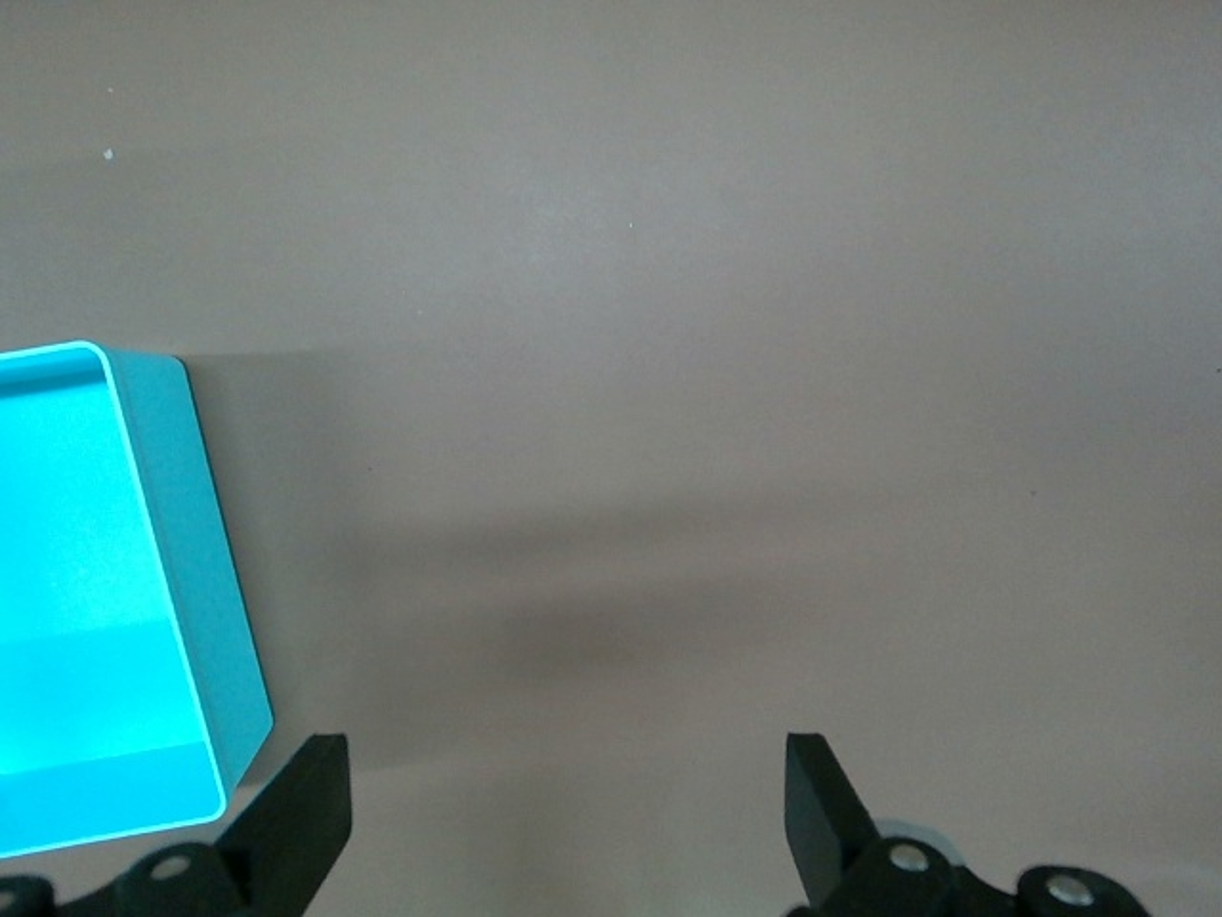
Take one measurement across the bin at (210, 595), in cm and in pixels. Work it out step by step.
Physical size ≈ 33.6 cm
Edge pixels: (137, 352), (137, 833)
Size in the image = 833 − 352 = 481 px
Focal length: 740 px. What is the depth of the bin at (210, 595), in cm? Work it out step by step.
Distance from the camera = focal length × physical size ÷ size in the image = 740 × 33.6 ÷ 481 = 51.7 cm
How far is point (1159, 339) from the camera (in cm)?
56.9
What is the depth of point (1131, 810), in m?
0.644
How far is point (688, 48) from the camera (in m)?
0.518
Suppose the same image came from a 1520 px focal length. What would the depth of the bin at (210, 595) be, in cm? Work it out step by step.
Distance from the camera = focal length × physical size ÷ size in the image = 1520 × 33.6 ÷ 481 = 106.2 cm
